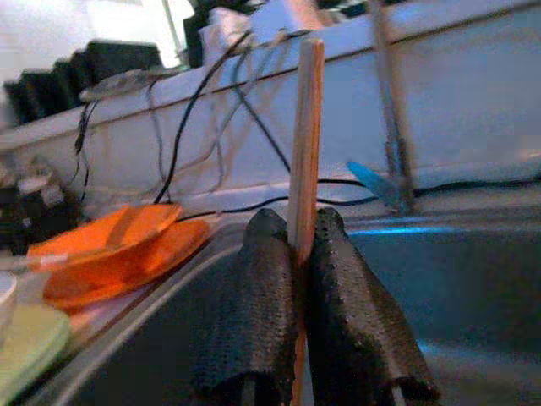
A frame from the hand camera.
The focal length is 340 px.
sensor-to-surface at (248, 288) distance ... 2.4 in
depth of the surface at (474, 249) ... 13.8 in
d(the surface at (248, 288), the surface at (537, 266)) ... 14.7 in
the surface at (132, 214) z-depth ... 20.5 in
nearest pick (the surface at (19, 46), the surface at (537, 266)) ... the surface at (537, 266)
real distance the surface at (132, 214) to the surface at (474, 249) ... 18.0 in
